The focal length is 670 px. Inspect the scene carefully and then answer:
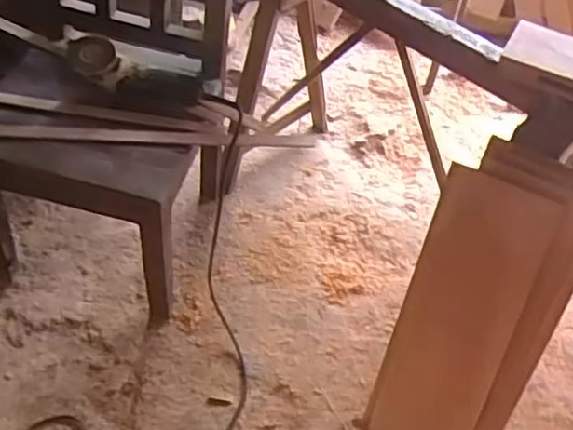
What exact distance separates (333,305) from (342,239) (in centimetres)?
22.0

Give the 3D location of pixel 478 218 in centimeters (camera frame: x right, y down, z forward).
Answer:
(36.2, 0.6, 124.5)

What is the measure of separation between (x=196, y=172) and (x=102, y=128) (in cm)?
50.0

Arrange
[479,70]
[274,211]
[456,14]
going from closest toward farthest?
1. [479,70]
2. [274,211]
3. [456,14]

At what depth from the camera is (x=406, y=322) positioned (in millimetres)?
1320

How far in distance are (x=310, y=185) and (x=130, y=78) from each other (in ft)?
2.32

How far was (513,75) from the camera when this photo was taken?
1239 millimetres

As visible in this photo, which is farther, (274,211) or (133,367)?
(274,211)

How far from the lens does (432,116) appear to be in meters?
2.20

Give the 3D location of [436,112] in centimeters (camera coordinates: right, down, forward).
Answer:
(50.3, -34.5, 220.6)

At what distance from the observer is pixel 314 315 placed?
65.59 inches

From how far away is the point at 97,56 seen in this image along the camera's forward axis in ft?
4.46

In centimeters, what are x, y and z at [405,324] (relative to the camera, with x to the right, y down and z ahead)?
(23.7, 21.7, 132.2)

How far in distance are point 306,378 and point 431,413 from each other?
0.32m

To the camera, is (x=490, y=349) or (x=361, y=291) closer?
(x=490, y=349)

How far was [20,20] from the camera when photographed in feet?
5.44

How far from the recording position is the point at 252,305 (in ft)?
5.46

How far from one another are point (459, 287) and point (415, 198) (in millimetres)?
692

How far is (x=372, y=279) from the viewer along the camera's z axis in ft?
5.75

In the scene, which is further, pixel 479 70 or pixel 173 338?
pixel 173 338

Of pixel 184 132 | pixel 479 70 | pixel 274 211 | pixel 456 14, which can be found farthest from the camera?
pixel 456 14

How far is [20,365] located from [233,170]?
72.4 cm

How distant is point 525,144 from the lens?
1250 millimetres
